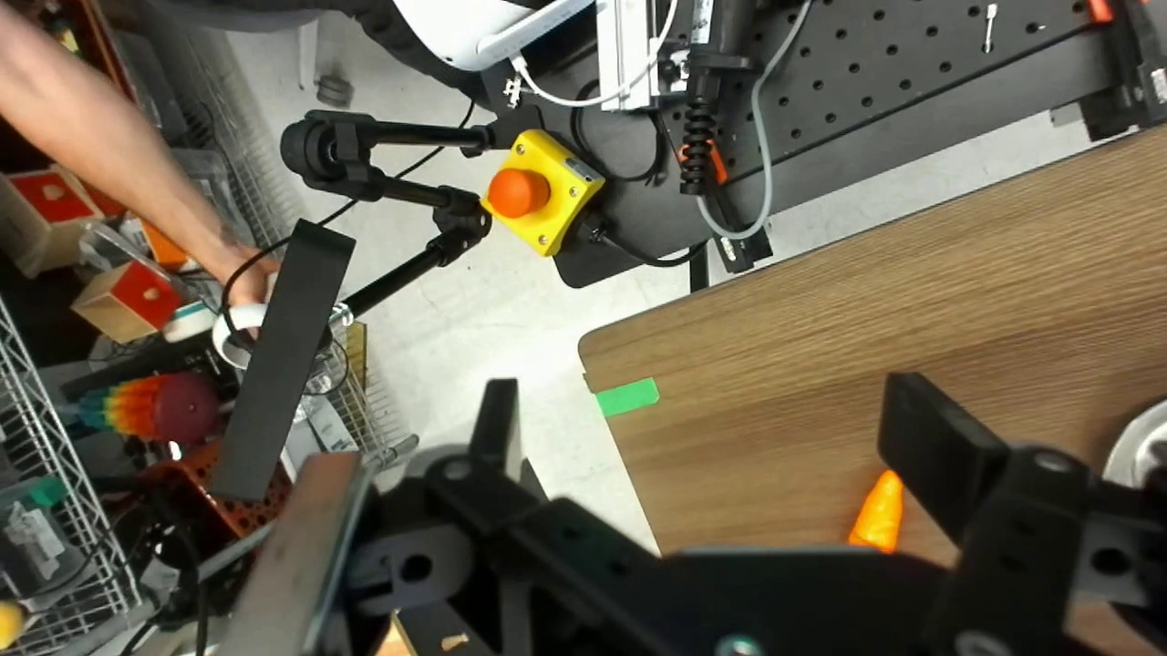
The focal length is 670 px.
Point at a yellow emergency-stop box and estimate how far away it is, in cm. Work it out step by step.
Location: (542, 192)
Edges: (510, 228), (571, 152)
Span in pixels = √((571 − 510)² + (228 − 152)²) = 97 px
Real span ≈ 7.9 cm
Distance from the camera = focal length × real span / span in pixels = 670 × 7.9 / 97 = 54.6 cm
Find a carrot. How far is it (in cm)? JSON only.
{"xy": [879, 517], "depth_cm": 53.4}
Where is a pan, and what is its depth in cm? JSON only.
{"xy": [1134, 452], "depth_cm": 47.0}
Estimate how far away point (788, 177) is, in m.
0.509
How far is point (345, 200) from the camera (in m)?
1.585
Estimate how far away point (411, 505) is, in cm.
11.3
